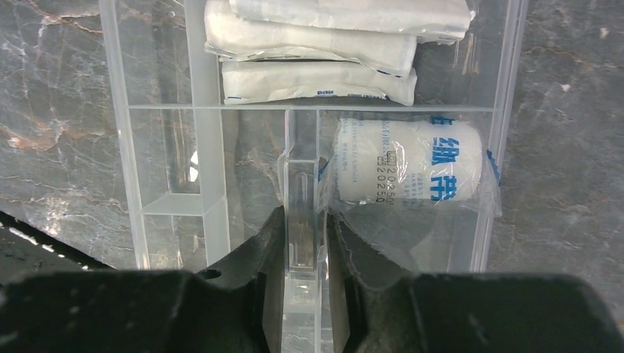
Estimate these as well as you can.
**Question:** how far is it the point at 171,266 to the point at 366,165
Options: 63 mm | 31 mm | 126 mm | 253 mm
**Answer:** 126 mm

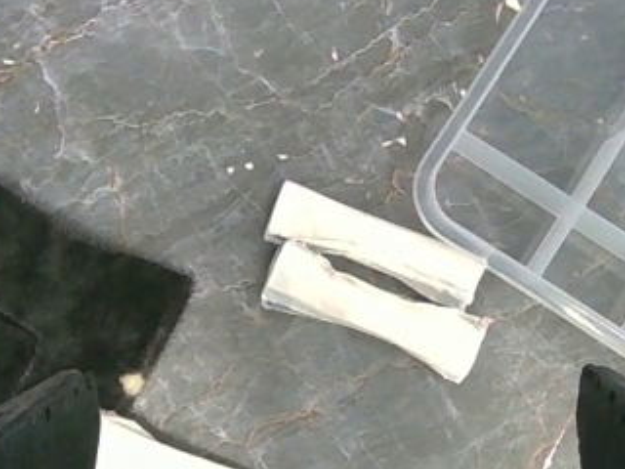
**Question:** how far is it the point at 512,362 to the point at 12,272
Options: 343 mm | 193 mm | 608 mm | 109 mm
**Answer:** 193 mm

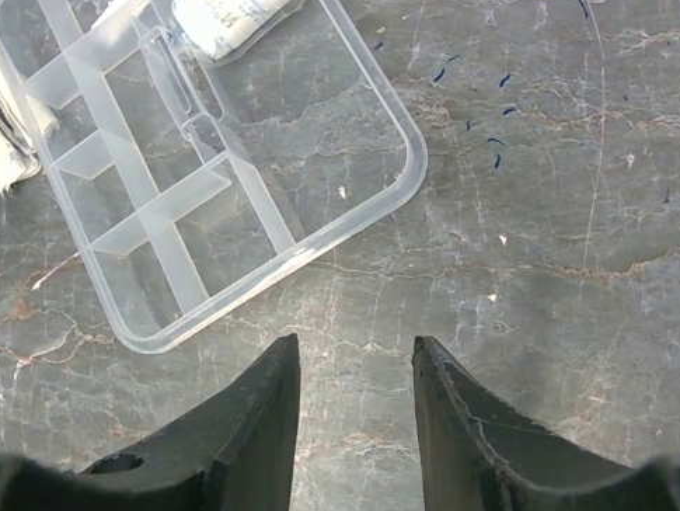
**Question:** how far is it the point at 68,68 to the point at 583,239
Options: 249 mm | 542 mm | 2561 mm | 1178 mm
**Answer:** 249 mm

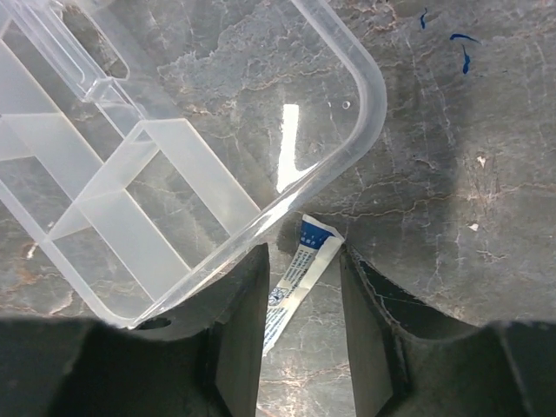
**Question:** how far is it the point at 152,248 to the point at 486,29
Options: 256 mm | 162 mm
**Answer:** 162 mm

